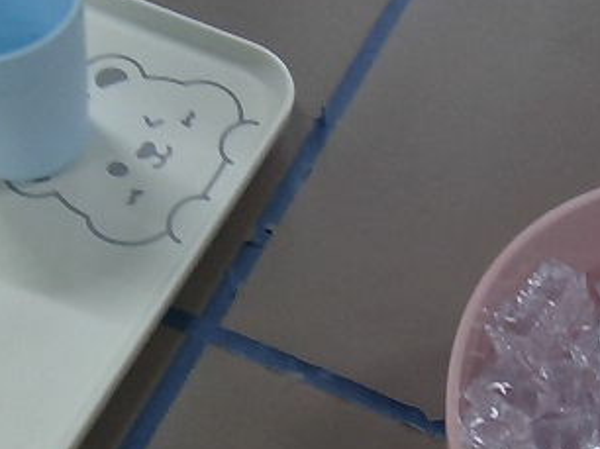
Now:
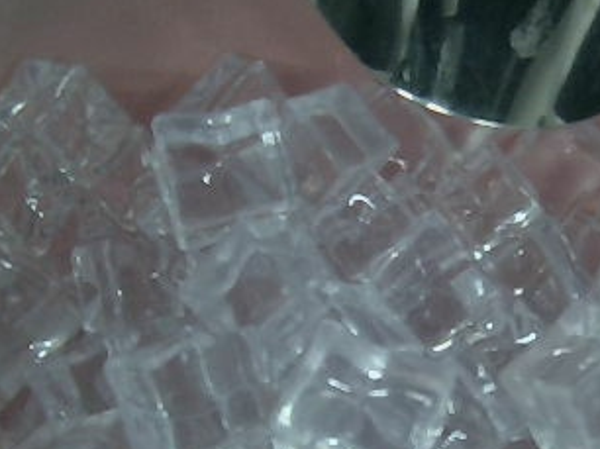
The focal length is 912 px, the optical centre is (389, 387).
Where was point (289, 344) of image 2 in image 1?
out of view
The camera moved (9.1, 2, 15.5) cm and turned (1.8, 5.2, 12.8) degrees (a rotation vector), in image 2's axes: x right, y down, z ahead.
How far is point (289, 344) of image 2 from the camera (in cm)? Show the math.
In image 1: out of view, so can't triangulate
Depth ≈ 17.4 cm
